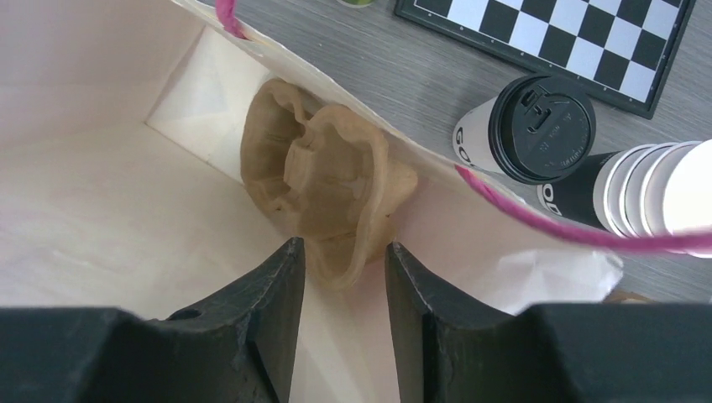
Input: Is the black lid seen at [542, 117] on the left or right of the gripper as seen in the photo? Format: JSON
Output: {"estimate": "right"}
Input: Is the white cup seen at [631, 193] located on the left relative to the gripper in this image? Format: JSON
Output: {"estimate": false}
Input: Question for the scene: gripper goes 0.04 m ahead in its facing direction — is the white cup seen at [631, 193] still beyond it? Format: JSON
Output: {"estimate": true}
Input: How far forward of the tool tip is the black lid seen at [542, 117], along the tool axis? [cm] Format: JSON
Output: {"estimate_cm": 15.5}
